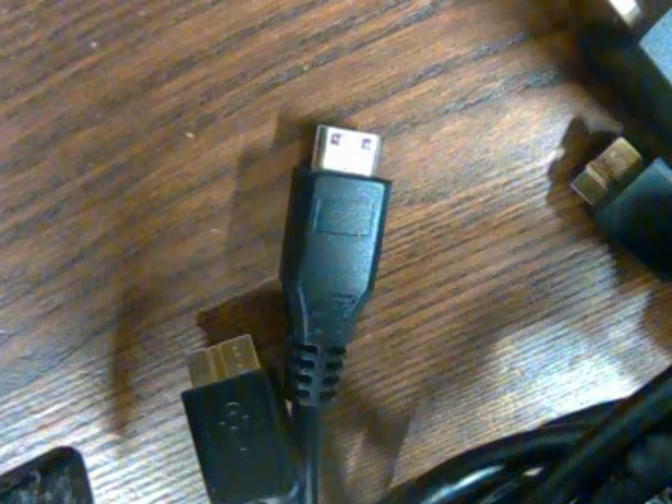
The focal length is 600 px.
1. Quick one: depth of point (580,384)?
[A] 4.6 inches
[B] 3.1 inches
[A]
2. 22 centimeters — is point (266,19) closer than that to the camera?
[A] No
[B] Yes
[B]
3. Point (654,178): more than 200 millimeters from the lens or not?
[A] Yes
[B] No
[B]
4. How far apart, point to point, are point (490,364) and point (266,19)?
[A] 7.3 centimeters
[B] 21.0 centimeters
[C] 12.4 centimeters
[A]
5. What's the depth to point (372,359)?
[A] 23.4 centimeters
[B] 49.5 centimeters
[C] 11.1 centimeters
[C]
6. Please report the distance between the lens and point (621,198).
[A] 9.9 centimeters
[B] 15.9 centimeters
[A]
